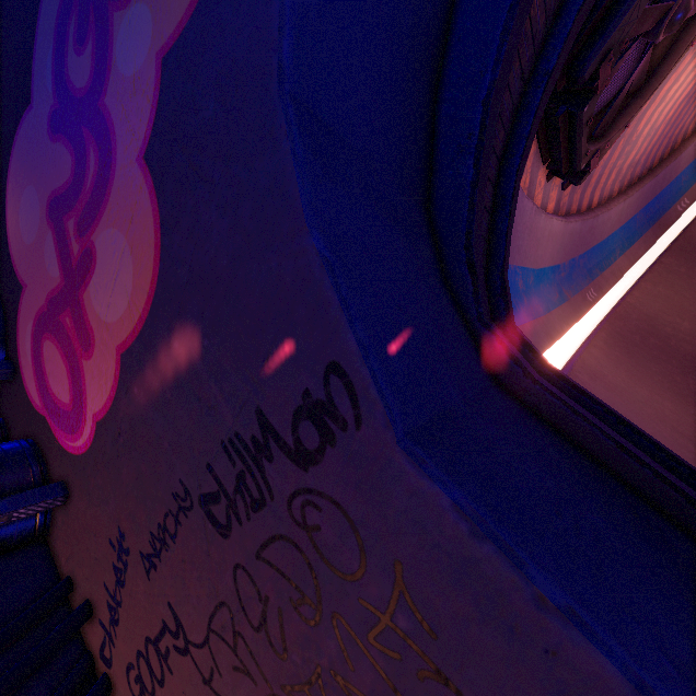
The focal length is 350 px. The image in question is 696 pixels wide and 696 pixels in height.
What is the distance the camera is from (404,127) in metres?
3.50

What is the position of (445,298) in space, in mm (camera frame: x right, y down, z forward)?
(1053, -535, 3770)

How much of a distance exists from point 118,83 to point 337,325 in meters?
3.19

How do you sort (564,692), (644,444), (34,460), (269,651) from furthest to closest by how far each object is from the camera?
(644,444)
(34,460)
(269,651)
(564,692)

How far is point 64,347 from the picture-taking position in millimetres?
3929

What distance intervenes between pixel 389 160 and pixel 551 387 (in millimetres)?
2853

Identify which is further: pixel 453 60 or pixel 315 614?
pixel 453 60

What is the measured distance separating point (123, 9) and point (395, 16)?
2.37 meters

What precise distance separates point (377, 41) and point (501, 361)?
3.22m

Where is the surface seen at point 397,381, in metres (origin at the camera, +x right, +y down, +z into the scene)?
(0.28, 0.19, 1.99)

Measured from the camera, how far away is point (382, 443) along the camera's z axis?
1783 mm

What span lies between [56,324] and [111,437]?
5.52 ft

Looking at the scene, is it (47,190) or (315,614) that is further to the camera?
(47,190)

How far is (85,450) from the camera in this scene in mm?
3700

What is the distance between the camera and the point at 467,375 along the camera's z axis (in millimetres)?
3114

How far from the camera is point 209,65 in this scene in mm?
2422

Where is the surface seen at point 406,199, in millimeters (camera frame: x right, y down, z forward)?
(600, -1522, 3598)

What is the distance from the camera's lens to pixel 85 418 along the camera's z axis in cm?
368

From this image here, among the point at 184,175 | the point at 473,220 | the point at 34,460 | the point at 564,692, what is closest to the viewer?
the point at 564,692

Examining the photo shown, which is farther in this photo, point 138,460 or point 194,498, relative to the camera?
point 138,460

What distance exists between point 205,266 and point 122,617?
3497 millimetres

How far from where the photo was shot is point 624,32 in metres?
5.94

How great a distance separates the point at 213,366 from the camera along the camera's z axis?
250 cm
